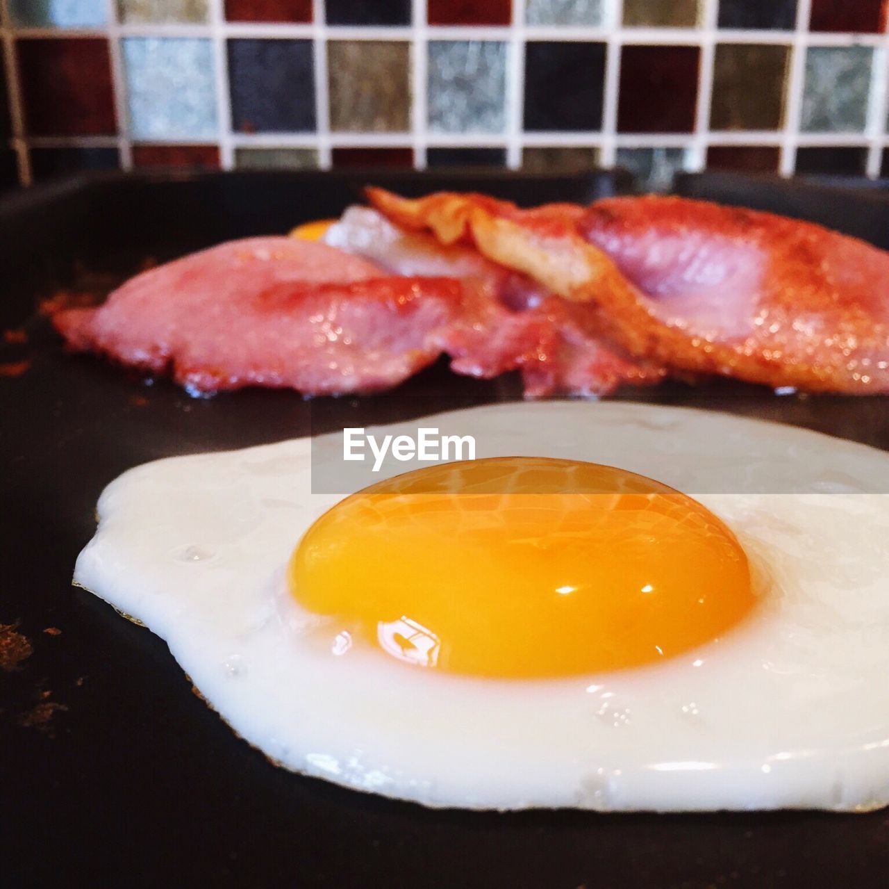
Query: does the red tile at [67, 86] sit closer to the lens than the egg yolk at [523, 567] does
Return a boolean.
Result: False
Query: Estimate the camera's range to the wall tile at [170, 87]. Round it.
Result: Approx. 12 inches
Query: Which one is less deep in the scene, pixel [103, 142] or pixel [57, 454]?
Result: Pixel [57, 454]
Query: Estimate the distance that separates the egg yolk at [523, 567] and the red tile at [67, 86]. Round it.
Result: Approx. 8 inches
Query: Check whether the distance from the camera to pixel [839, 723] is below 13 inches. Return a boolean.
Result: True
